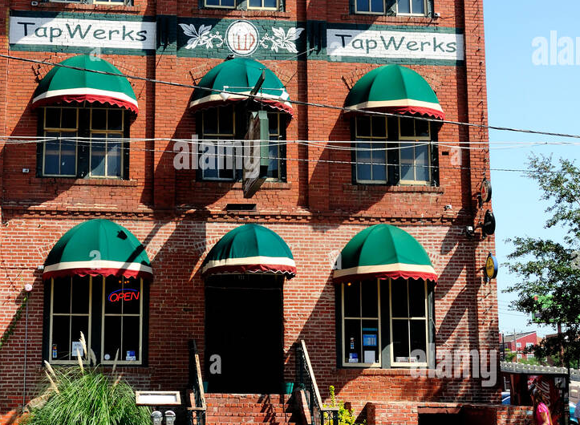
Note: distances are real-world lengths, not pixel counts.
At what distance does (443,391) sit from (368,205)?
4796 mm

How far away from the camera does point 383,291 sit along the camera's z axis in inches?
838

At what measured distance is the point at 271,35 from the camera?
21842 mm

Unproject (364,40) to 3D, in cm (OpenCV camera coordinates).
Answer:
(188, -437, 2234)

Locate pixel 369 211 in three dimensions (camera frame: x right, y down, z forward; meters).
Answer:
(1.94, -0.03, 21.73)

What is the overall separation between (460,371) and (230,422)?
6129 millimetres

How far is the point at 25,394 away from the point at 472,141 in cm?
1250

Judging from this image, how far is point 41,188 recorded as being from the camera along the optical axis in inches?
793

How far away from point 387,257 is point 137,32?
8.09m

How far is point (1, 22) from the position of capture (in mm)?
20369

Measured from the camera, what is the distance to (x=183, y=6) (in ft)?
70.6

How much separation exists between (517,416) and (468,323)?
326cm

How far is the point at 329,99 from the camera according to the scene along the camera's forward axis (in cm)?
2186

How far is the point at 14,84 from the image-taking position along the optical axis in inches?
804

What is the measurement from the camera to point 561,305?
21.2 m

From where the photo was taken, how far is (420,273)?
20.1m

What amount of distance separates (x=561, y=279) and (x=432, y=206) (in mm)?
3423

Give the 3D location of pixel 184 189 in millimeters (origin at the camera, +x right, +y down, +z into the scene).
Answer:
(-2553, -551, 20915)
